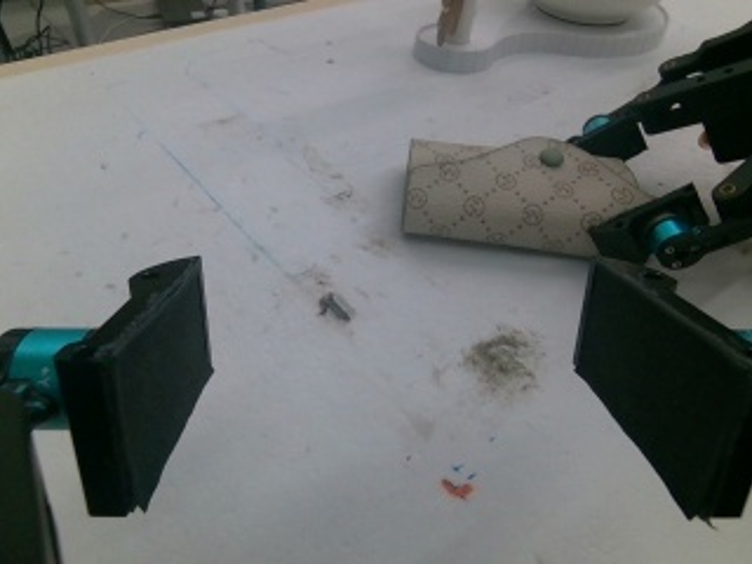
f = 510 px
At full length, the beige patterned key case @ (508, 200) measures close to 96 millimeters.
